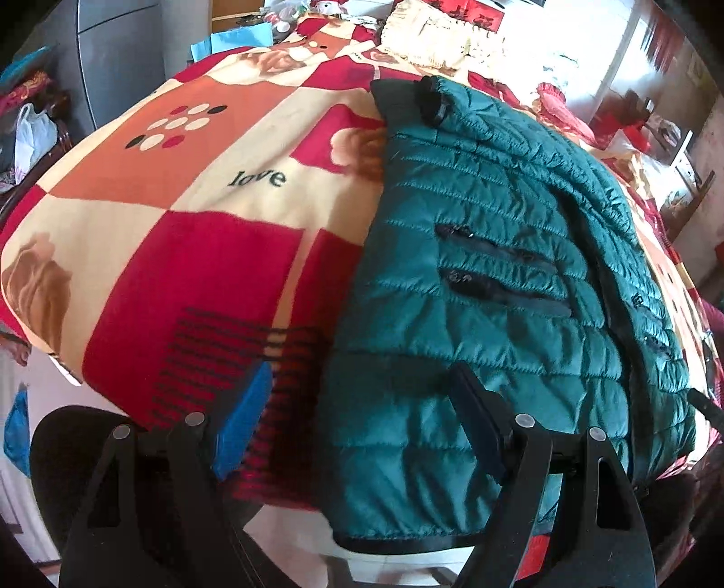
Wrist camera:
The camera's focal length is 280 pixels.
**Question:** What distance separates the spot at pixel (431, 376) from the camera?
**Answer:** 12.3 centimetres

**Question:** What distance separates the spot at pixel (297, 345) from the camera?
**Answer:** 15.5 centimetres

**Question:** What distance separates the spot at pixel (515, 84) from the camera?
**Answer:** 79.7 centimetres

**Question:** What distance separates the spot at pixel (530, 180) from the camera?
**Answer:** 25.8 centimetres

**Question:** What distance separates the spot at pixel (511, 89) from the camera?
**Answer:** 79.3 centimetres

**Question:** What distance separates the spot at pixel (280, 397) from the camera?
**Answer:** 13.9 centimetres

